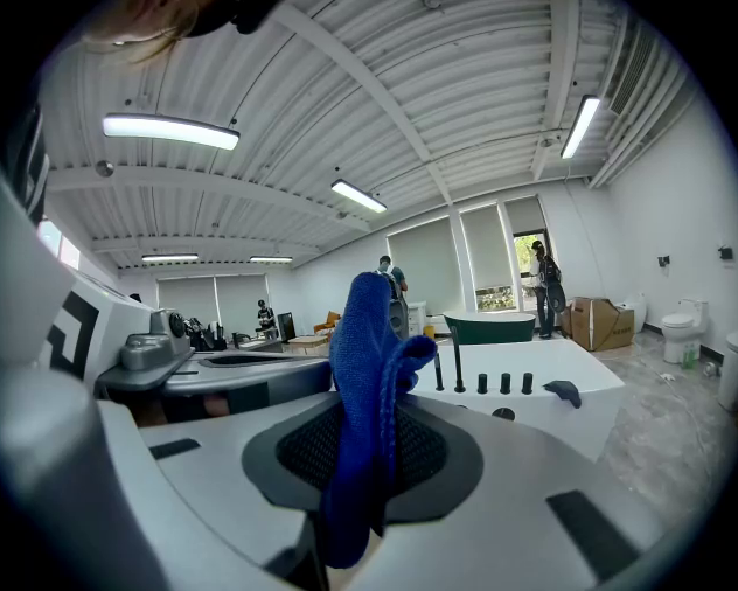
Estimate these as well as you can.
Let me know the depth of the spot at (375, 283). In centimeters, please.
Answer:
That's 11.4 centimeters.
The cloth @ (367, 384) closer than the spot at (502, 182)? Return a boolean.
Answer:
true
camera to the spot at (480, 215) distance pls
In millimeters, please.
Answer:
The spot at (480, 215) sits about 3116 millimeters away.
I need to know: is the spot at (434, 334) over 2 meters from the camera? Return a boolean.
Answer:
true
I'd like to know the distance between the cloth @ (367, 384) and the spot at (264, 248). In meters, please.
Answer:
Roughly 4.849 meters in a straight line.
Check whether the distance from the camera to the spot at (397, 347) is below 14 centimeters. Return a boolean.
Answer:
true
